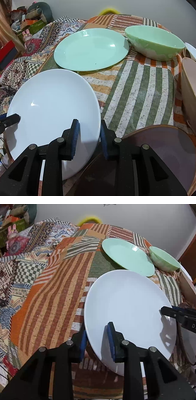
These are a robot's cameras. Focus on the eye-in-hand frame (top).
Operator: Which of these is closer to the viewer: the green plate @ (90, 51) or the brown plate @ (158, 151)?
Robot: the brown plate
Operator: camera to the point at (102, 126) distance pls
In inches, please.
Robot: about 3.9 in
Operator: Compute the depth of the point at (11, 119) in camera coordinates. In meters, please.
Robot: about 0.112 m
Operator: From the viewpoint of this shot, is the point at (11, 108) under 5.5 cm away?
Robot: no
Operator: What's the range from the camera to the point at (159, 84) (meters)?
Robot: about 0.120 m
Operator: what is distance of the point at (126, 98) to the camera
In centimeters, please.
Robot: about 12.5 cm
